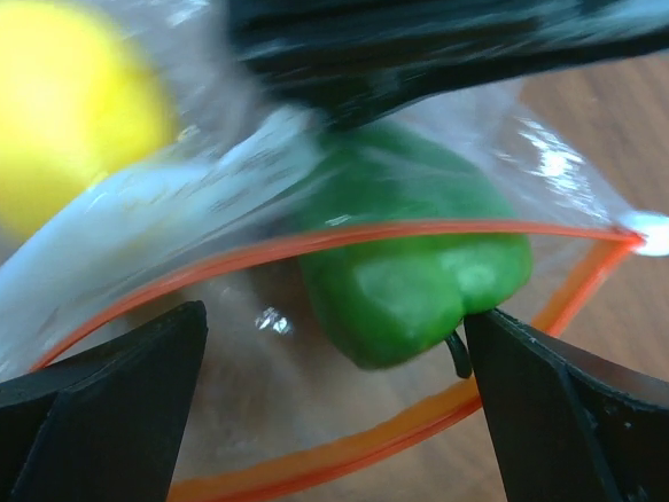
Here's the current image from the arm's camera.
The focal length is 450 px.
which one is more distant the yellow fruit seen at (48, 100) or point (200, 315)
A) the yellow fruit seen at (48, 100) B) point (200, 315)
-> B
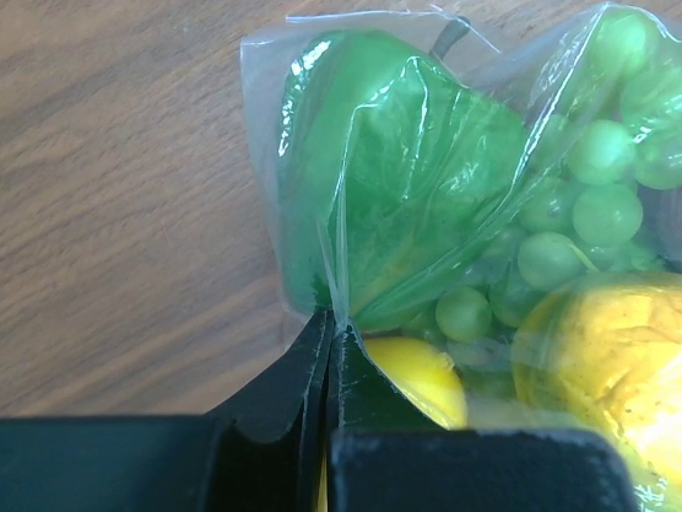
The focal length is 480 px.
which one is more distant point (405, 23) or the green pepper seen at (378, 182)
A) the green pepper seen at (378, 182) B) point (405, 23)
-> B
